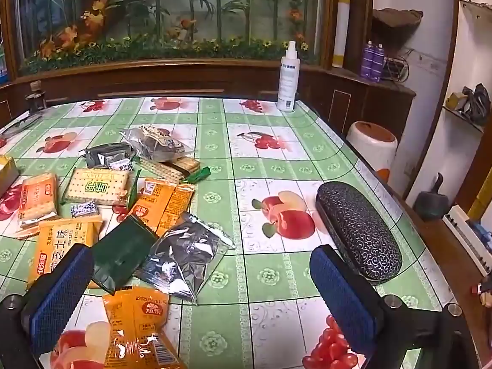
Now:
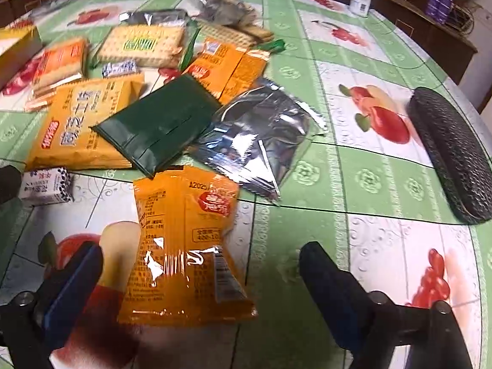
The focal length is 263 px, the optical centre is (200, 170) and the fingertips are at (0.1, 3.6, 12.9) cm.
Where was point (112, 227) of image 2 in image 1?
[92, 326]
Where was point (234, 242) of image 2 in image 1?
[169, 329]
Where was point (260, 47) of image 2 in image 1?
[187, 180]
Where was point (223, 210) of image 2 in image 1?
[157, 312]
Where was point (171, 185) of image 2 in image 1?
[125, 299]
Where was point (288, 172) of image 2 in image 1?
[204, 281]
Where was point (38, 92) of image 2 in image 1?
[24, 225]
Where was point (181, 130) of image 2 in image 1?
[130, 261]
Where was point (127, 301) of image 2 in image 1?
[106, 367]
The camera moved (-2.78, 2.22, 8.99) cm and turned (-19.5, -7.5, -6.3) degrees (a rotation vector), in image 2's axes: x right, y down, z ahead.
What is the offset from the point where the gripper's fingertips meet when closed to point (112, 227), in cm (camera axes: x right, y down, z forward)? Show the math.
Match in image 1: (92, 326)
Lens distortion: too large to triangulate
Depth ≈ 14.3 cm
Right of the camera ≈ -5.1 cm
Down from the camera ≈ 3.3 cm
Offset = (right, down, depth) − fingertips = (-5.1, 3.3, 14.3) − (0.1, 3.6, 12.9) = (-5.2, -0.3, 1.4) cm
If I closed now, would that point be between the fingertips? no
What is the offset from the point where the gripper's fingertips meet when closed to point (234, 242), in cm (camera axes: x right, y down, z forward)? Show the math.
Match in image 1: (169, 329)
Lens distortion: too large to triangulate
Depth ≈ 13.9 cm
Right of the camera = (x − centre x) × depth / focal length = (234 − 200) × 13.9 / 263 = 1.8 cm
Down from the camera = (y − centre y) × depth / focal length = (242 − 170) × 13.9 / 263 = 3.8 cm
Offset = (right, down, depth) − fingertips = (1.8, 3.8, 13.9) − (0.1, 3.6, 12.9) = (1.7, 0.2, 1.0) cm
If I closed now, would that point be between the fingertips? maybe
